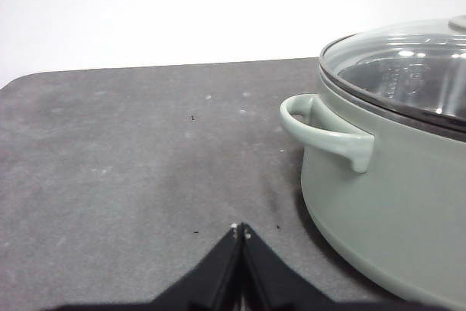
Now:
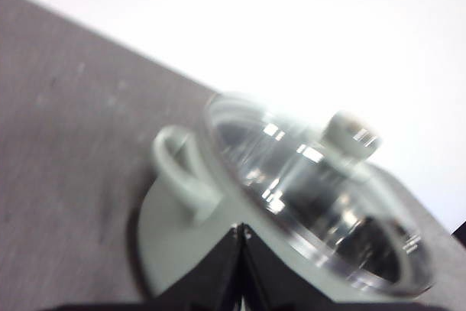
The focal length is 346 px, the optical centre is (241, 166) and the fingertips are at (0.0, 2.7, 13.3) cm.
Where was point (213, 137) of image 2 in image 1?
[339, 82]
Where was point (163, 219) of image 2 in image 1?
[324, 185]
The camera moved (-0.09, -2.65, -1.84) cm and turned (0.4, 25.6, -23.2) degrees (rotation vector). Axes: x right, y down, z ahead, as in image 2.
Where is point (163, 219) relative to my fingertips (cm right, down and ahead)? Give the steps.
Same point in image 1: (324, 185)
Lens distortion: small
With the camera's turn undone = (324, 185) rotated by (-0.4, -25.6, 23.2) degrees = (156, 187)
Disparity in y = 187 − 219 = -32 px
Pixels from centre = 187 − 166 = 21 px
Depth = (focal length × move down − pixels from centre × move ahead) ÷ disparity = (346 × (-2.65) − 21 × (-1.84)) ÷ (-32) = (-916.9 − (-38.64)) ÷ (-32) = -878.26 ÷ (-32) = 27.4 cm
Right of the camera = (x − centre x) × depth ÷ focal length = (163 − 241) × 27.4 ÷ 346 = -6.2 cm
Down from the camera = (y − centre y) × depth ÷ focal length = (219 − 166) × 27.4 ÷ 346 = 4.2 cm
Offset = (right, down, depth) − fingertips = (-6.2, 4.2, 27.4) − (0.0, 2.7, 13.3) = (-6.2, 1.5, 14.1) cm
Between the fingers? no
